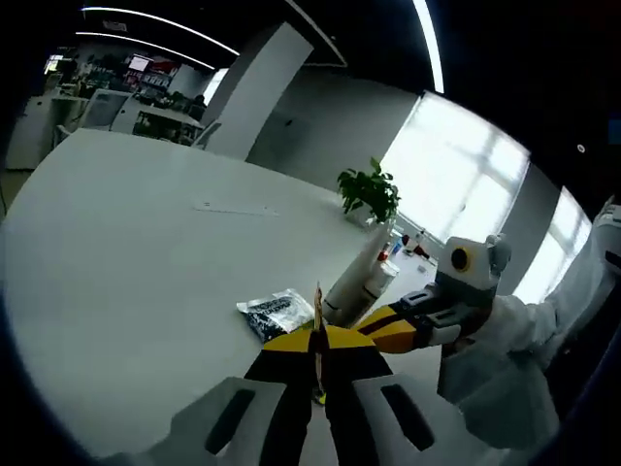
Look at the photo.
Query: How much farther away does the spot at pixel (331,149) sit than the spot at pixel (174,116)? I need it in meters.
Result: 1.10 m
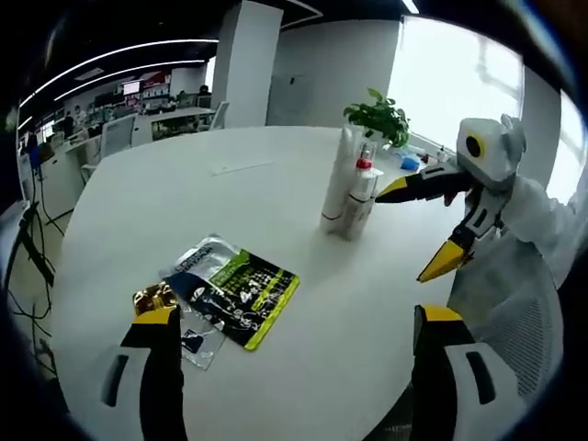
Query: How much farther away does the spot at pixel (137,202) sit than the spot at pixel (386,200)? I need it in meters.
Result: 0.11 m
